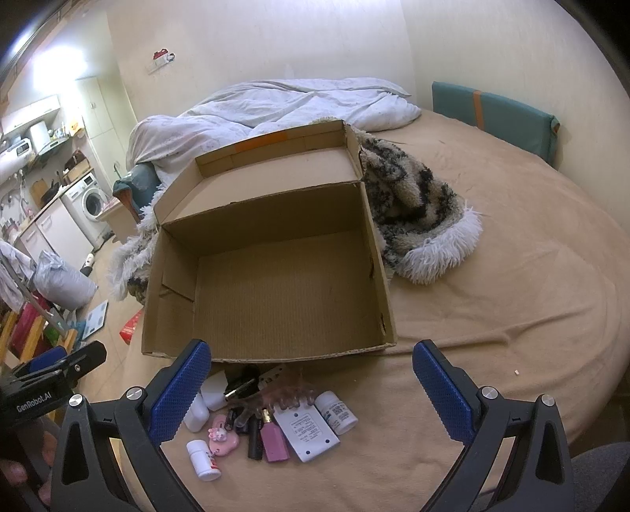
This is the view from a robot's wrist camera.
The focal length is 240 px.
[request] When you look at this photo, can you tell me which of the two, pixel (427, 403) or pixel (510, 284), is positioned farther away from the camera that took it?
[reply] pixel (510, 284)
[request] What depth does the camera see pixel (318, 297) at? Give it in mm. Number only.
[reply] 321
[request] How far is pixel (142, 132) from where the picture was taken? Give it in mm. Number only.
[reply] 505
